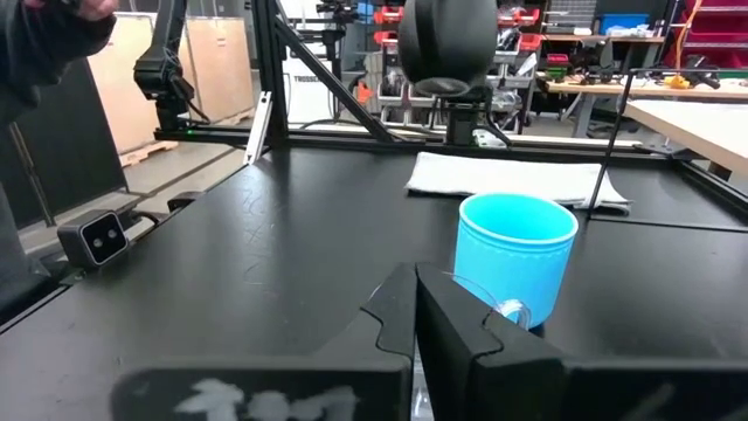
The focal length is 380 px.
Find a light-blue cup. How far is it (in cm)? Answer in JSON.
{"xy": [518, 228], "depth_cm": 32.8}
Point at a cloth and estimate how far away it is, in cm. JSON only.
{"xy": [445, 174], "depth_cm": 60.1}
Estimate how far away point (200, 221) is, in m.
0.48
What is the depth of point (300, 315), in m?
0.33
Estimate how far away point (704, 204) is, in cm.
52.3
